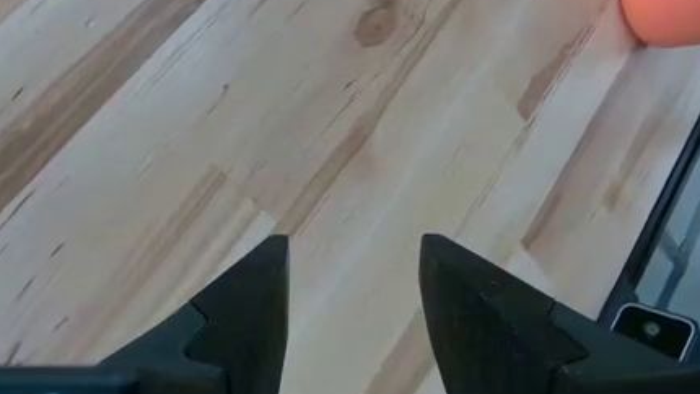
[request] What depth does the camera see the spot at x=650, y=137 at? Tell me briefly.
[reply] Measured from the camera, the spot at x=650, y=137 is 39.4 cm away.
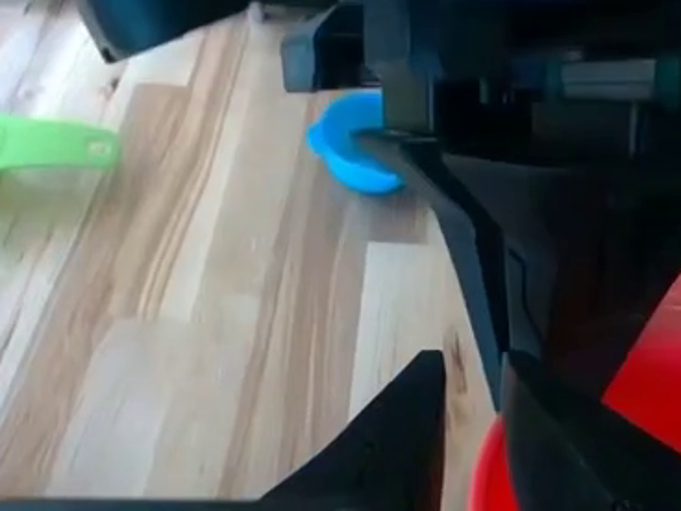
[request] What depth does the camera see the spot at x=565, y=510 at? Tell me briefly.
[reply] Measured from the camera, the spot at x=565, y=510 is 6.9 cm away.
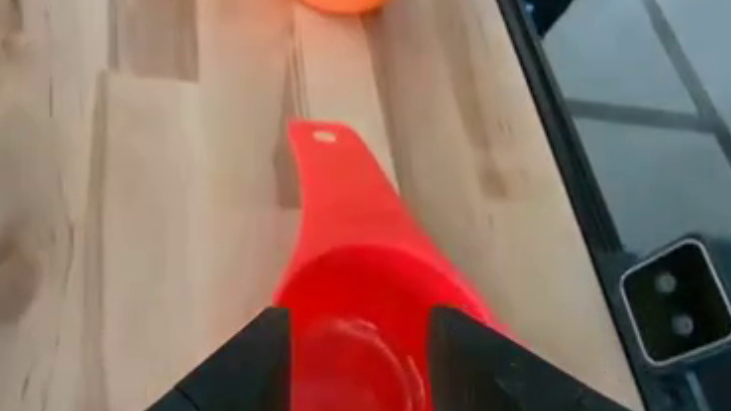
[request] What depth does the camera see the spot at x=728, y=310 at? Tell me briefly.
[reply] Measured from the camera, the spot at x=728, y=310 is 25.3 cm away.
